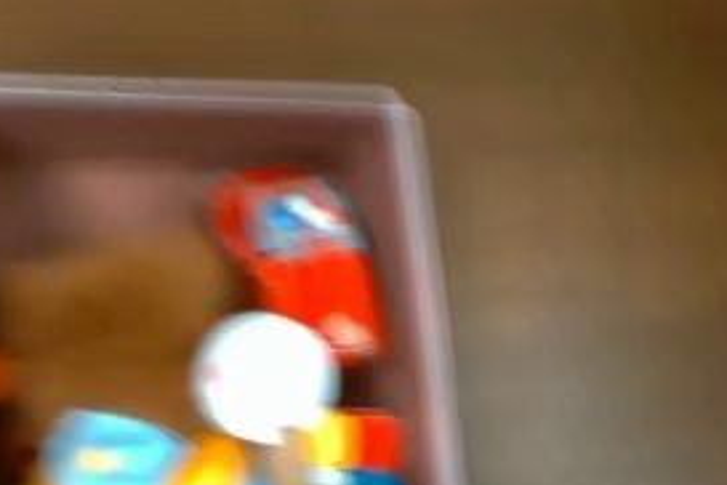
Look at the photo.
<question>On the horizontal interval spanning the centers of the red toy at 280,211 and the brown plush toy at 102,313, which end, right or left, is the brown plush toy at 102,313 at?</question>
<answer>Left</answer>
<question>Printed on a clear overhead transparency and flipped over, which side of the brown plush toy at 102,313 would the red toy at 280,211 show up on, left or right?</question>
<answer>Left</answer>
